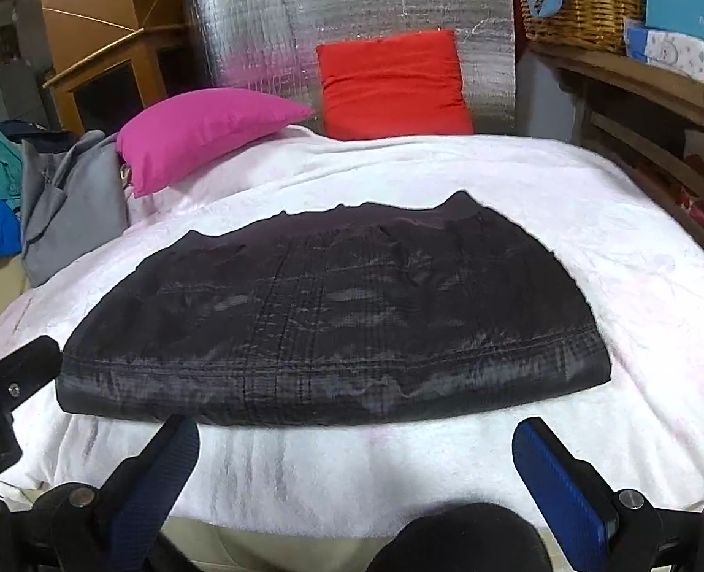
Looking at this photo, what's the depth of the point at column 322, row 21? 93.0 cm
in the picture how much farther away the point at column 433, row 159 is than the point at column 371, row 392 43.7 cm
Roughly how far is the point at column 57, row 390 from the point at column 308, row 516 in the actual scene? 31.1 cm
Which one is more in the foreground, the point at column 308, row 516 or the point at column 57, row 390? the point at column 308, row 516
The point at column 197, row 72 — depth? 102.9 cm
Not the pixel distance, the real one: how far is the point at column 322, row 21 from the point at column 433, row 159? 63.5 cm
